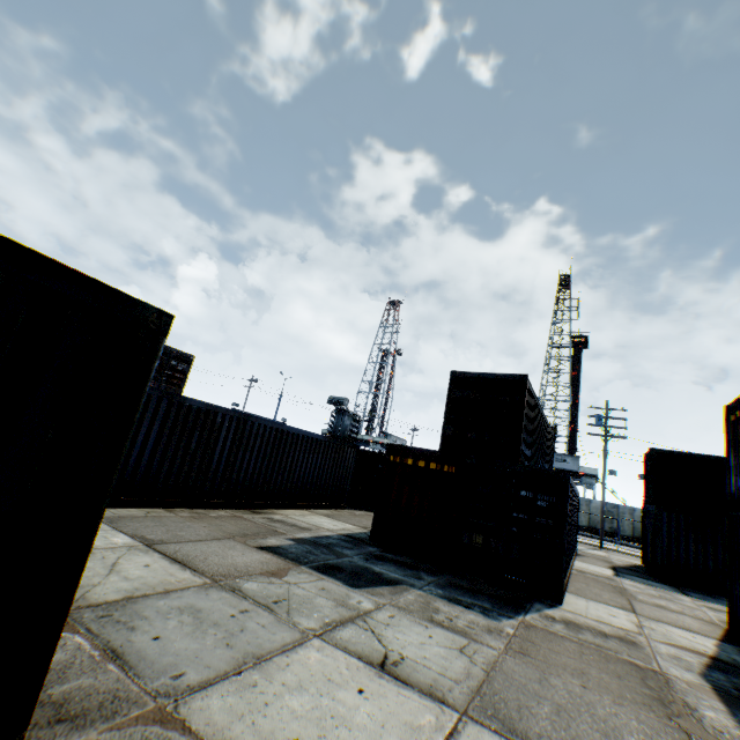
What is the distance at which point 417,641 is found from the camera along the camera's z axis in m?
5.12

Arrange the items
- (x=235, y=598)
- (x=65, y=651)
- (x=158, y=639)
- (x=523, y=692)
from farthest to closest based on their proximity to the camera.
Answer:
1. (x=235, y=598)
2. (x=523, y=692)
3. (x=158, y=639)
4. (x=65, y=651)

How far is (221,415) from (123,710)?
8.95 meters

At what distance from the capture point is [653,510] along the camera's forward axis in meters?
16.6

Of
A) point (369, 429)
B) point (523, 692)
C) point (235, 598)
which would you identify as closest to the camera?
point (523, 692)

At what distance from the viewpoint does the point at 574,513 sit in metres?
14.7

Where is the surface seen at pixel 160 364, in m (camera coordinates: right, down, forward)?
(-10.56, -0.26, 18.61)

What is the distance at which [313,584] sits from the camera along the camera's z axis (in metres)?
6.50

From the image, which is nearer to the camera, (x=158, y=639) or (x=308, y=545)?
(x=158, y=639)

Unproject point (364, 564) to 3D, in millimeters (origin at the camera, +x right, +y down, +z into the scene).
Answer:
(-119, 4459, 8469)

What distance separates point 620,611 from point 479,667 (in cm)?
676

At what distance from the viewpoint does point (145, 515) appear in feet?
29.0

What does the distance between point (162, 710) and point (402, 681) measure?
240cm

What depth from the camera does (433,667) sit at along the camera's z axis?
4480 millimetres

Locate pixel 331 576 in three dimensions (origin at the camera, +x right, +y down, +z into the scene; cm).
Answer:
(-75, 399, 714)

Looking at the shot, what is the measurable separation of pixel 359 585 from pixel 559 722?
12.4 feet

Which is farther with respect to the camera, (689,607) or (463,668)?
(689,607)

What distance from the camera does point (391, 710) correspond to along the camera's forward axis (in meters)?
3.52

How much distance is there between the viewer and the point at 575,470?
141 feet

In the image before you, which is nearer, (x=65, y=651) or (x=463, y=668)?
(x=65, y=651)

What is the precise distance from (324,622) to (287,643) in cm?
86

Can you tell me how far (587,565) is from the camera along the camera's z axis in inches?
607

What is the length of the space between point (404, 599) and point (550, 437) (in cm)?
1656
